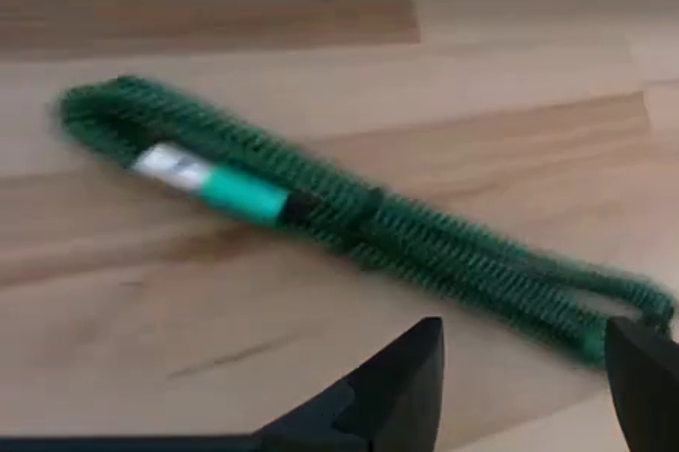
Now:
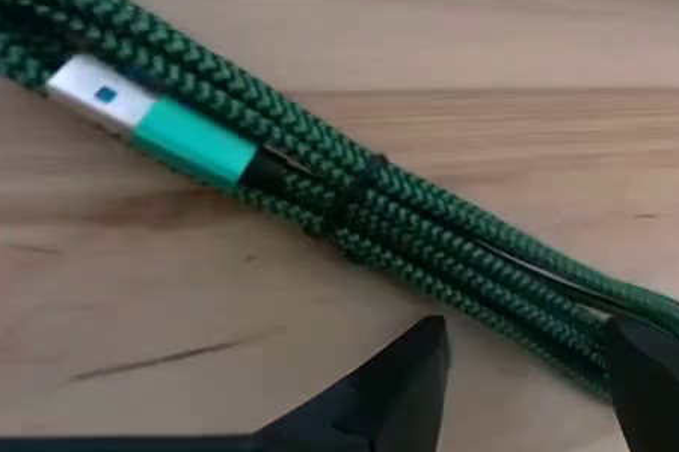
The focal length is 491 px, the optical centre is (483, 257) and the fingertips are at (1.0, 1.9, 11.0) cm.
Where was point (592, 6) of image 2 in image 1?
[547, 36]
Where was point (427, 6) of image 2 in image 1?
[411, 58]
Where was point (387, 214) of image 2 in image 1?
[391, 231]
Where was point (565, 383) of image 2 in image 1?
[548, 352]
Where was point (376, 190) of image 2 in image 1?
[380, 213]
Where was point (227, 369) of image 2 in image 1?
[275, 363]
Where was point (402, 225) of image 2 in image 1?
[404, 239]
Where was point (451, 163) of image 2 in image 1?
[444, 181]
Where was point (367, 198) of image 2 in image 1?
[374, 220]
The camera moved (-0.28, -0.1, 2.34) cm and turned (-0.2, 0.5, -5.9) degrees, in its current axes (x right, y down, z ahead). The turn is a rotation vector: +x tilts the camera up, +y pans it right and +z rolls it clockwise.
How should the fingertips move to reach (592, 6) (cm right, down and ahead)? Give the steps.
Match in image 1: (547, 36)
Lens distortion: small
Without the rotation = (547, 36) rotated by (0.2, -0.5, 5.9) degrees = (565, 42)
Parallax in y = 42 - 6 = 36 px
Pixels from centre = 42 - 257 = -215 px
Depth = (focal length * move down - pixels from centre * move ahead) / parallax = (491 * (-0.1) - (-215) * 2.34) / 36 = (-49.1 - (-503.1)) / 36 = 454 / 36 = 12.6 cm
Right of the camera = (x - centre x) * depth / focal length = (592 - 483) * 12.6 / 491 = 2.8 cm
Down from the camera = (y - centre y) * depth / focal length = (6 - 257) * 12.6 / 491 = -6.4 cm
Offset = (right, down, depth) - fingertips = (2.8, -6.4, 12.6) - (1.0, 1.9, 11.0) = (1.8, -8.3, 1.6) cm
Between the fingers? no
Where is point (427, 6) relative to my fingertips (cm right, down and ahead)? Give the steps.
Match in image 1: (411, 58)
Lens distortion: small
Without the rotation = (411, 58) rotated by (0.2, -0.5, 5.9) degrees = (428, 49)
Parallax in y = 49 - 6 = 43 px
Pixels from centre = 49 - 257 = -208 px
Depth = (focal length * move down - pixels from centre * move ahead) / parallax = (491 * (-0.1) - (-208) * 2.34) / 43 = (-49.1 - (-486.72)) / 43 = 437.62 / 43 = 10.2 cm
Right of the camera = (x - centre x) * depth / focal length = (427 - 483) * 10.2 / 491 = -1.2 cm
Down from the camera = (y - centre y) * depth / focal length = (6 - 257) * 10.2 / 491 = -5.2 cm
Offset = (right, down, depth) - fingertips = (-1.2, -5.2, 10.2) - (1.0, 1.9, 11.0) = (-2.2, -7.1, -0.8) cm
Between the fingers? no
